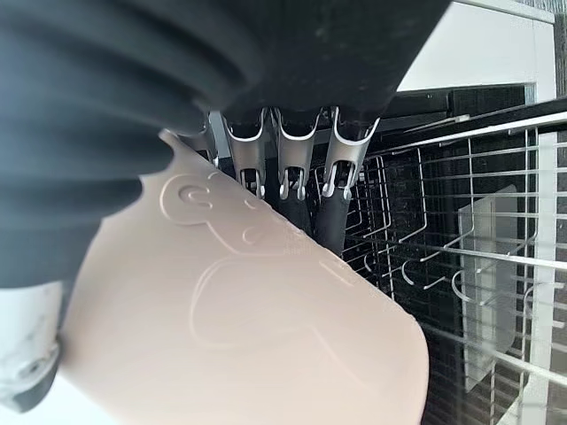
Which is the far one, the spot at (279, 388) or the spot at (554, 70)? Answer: the spot at (554, 70)
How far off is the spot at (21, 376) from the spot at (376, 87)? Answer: 110mm
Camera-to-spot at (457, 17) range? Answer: 327mm
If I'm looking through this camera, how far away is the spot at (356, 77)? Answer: 72mm
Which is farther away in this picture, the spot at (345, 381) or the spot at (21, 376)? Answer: the spot at (345, 381)
